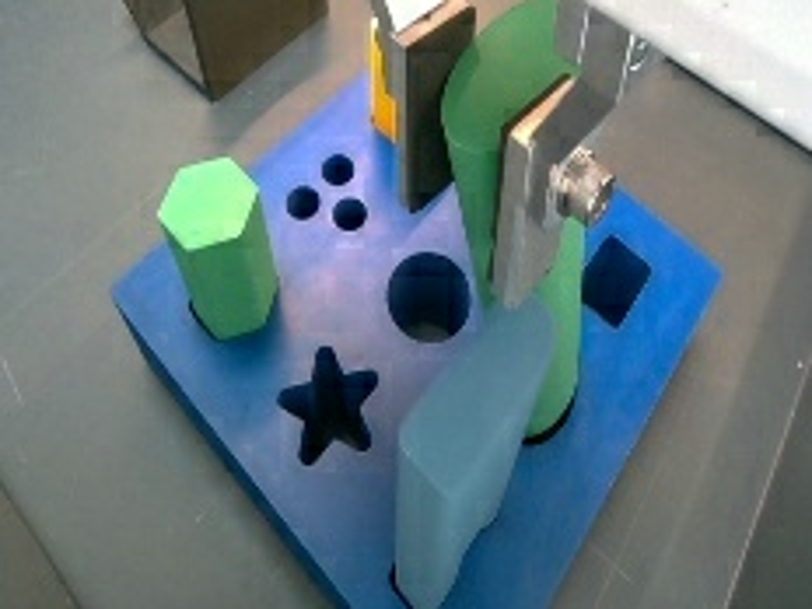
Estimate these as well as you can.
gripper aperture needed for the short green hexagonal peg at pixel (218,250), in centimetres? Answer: 3.8 cm
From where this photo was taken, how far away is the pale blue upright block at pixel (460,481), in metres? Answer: 0.150 m
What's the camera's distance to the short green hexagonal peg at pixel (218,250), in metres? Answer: 0.224 m
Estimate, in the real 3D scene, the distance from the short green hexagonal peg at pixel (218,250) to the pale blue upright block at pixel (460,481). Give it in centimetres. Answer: 13.4 cm
